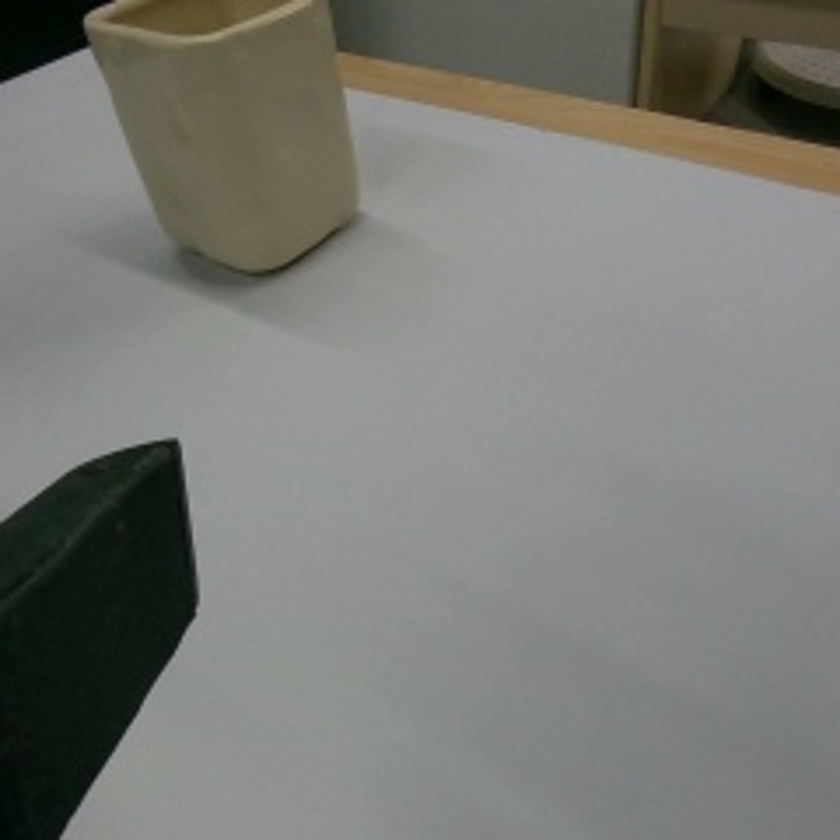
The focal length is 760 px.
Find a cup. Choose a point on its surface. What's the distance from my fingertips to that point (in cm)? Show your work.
Where the fingertips would meet: pixel (534, 478), depth: about 11.2 cm
Cup: pixel (215, 64), depth: about 28.3 cm
Ahead = object depth - fingertip depth = 28.3 - 11.2 = 17.1 cm
Right of the fingertips: about -10.6 cm
Down from the fingertips: about -14.2 cm
Total distance = sqrt(ahead^2 + right^2 + down^2) = sqrt(17.1^2 + (-10.6)^2 + (-14.2)^2) = 24.6 cm
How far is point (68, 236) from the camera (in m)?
0.396
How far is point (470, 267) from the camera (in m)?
0.351
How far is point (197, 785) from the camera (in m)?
0.193
